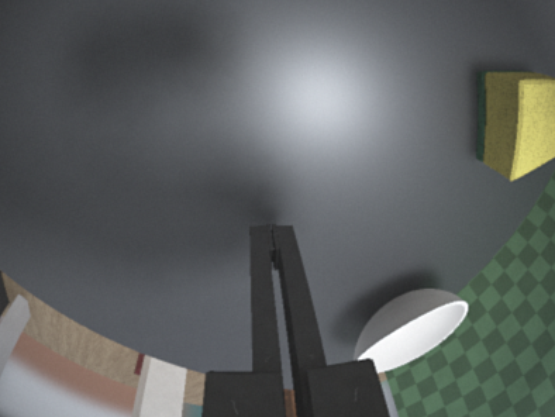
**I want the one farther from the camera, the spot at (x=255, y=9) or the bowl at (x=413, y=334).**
The bowl at (x=413, y=334).

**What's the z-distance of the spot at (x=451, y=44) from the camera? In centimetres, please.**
About 8.1 centimetres.

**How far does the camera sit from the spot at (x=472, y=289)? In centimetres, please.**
About 43.2 centimetres.

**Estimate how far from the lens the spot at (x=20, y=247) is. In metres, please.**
About 0.108 metres.

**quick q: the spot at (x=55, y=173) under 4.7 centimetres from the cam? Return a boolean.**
False

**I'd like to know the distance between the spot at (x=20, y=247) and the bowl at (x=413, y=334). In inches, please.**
About 14.4 inches.

